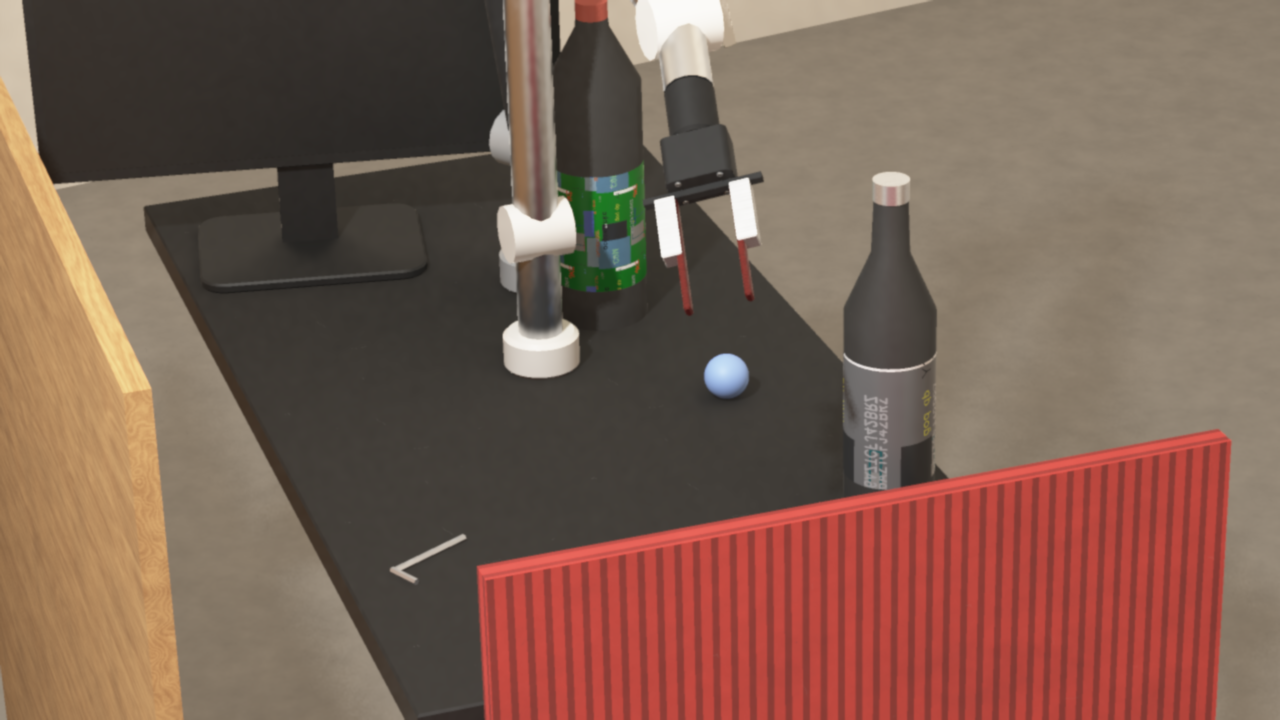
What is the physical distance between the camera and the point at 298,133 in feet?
10.870

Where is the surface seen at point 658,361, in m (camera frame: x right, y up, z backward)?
(0.017, -0.001, -3.131)

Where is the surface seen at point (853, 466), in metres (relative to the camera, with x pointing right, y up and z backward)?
(0.176, -0.088, -2.819)

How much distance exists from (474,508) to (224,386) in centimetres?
241.1

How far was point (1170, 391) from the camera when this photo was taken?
514.7cm

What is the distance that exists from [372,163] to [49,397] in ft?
10.615

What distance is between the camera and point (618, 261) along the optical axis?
3.167 meters

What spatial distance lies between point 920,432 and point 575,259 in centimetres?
49.4

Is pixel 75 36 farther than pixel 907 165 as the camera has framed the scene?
No

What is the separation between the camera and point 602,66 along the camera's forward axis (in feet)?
10.152

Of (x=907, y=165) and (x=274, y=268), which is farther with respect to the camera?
(x=907, y=165)

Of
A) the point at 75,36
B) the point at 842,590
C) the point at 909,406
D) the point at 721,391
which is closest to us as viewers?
the point at 842,590

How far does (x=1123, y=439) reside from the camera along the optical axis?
501.0 centimetres

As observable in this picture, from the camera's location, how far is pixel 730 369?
303.6 centimetres

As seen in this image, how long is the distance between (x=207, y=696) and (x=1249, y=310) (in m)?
1.879

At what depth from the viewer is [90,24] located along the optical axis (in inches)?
127.46

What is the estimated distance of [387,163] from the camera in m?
6.031
